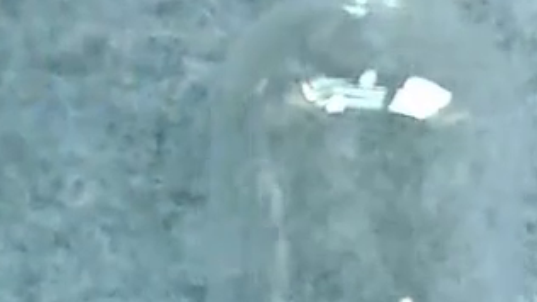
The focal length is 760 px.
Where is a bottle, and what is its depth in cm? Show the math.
Pixel: (366, 206)
Edge pixels: (213, 244), (517, 251)
Size in pixels = sqrt((517 - 213)^2 + (251 - 244)^2) = 304 px
Physical size ≈ 4.9 cm
Distance = focal length * physical size / size in pixels = 760 * 4.9 / 304 = 12.3 cm
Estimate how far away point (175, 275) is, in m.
0.123
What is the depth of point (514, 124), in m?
0.121
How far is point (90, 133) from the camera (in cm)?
11.9
